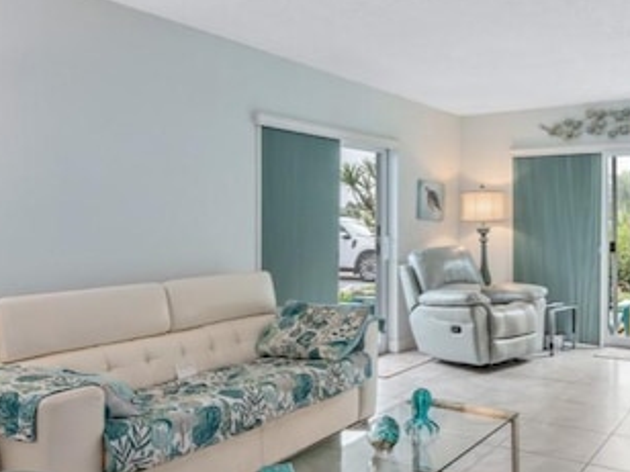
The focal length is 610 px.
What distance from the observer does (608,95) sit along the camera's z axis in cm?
522

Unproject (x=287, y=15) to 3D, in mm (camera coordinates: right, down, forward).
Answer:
(-136, -1279, 3569)

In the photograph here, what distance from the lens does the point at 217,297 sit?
3.73 m

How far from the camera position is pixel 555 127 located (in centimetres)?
582

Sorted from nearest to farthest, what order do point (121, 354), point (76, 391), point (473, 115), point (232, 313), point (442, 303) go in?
point (76, 391) < point (121, 354) < point (232, 313) < point (442, 303) < point (473, 115)

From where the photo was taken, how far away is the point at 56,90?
3.32 meters

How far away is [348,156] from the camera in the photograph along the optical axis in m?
5.53

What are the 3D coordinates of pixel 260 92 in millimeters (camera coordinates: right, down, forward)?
(-342, -998, 4338)

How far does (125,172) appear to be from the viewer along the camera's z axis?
3.60 meters

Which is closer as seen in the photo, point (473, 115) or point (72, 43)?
point (72, 43)

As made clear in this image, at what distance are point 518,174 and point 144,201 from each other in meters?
3.95

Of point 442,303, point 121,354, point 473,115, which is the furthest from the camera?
point 473,115

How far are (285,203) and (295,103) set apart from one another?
751 millimetres

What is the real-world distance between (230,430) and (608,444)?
2.04 meters

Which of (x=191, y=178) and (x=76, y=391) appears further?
(x=191, y=178)

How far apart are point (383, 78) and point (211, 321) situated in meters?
2.49

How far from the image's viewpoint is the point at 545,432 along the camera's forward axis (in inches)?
136

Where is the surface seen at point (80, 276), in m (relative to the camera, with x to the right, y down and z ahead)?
(-1.16, 0.20, 3.41)

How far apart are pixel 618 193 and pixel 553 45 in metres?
2.40

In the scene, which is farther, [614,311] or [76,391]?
[614,311]

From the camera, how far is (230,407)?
112 inches

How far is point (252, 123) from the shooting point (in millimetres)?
4275

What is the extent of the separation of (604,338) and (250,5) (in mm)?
4458
